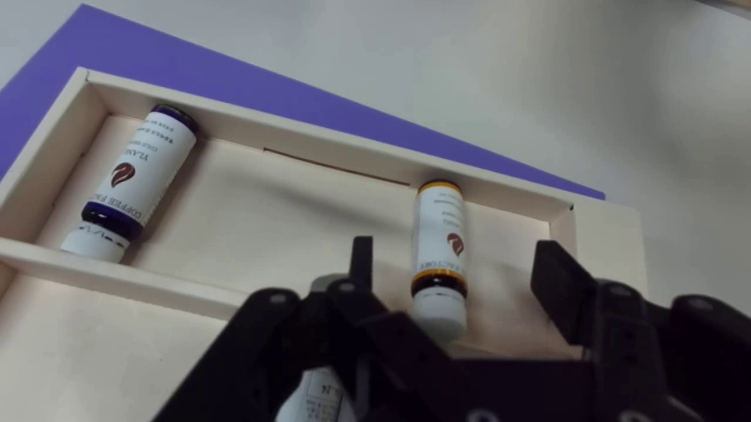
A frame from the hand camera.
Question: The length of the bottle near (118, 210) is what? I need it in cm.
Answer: around 7.6 centimeters

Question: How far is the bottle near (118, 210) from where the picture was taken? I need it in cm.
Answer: around 18.1 centimeters

